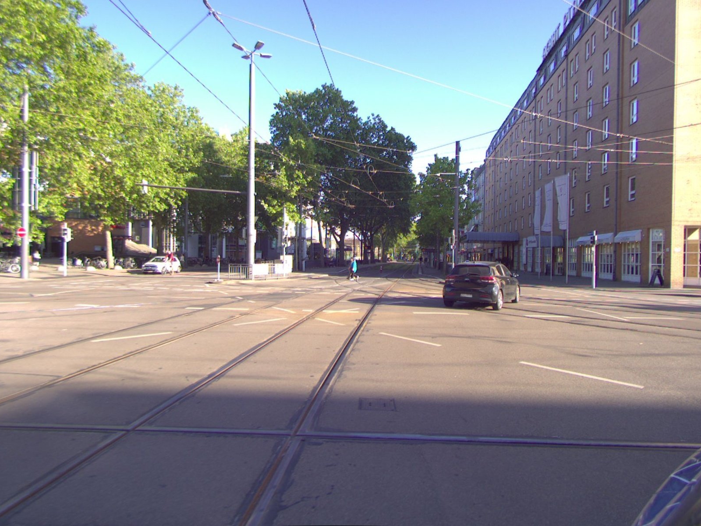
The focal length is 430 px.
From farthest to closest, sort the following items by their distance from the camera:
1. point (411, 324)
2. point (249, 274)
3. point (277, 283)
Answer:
point (249, 274), point (277, 283), point (411, 324)

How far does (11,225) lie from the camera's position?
28.0m

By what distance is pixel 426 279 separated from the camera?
90.3 feet

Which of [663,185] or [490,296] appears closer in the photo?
[490,296]

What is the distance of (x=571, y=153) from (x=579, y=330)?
140 ft

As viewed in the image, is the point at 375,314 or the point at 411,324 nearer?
the point at 411,324

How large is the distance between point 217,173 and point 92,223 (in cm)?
2804

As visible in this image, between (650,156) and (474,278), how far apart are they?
2562cm

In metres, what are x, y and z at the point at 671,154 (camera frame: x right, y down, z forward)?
(20.37, -6.67, 28.37)

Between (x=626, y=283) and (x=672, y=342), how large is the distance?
24681 mm

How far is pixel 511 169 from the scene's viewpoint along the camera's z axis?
236 feet

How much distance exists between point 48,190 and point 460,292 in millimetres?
36817

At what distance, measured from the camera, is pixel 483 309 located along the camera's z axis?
40.5ft

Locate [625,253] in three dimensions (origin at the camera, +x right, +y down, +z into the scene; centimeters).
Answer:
(2125, -75, 3444)

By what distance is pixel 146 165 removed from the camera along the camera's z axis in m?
36.2

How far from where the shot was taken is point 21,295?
13.4 meters

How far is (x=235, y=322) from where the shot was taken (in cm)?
900

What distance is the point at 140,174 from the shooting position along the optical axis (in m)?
35.5

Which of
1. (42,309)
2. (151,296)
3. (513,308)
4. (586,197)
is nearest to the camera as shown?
(42,309)

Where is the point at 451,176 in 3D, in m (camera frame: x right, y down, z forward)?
(8.81, -7.24, 38.36)

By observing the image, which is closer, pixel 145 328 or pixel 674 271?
pixel 145 328

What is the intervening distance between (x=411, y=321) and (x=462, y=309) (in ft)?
9.47

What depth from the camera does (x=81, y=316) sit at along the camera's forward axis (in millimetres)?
9199
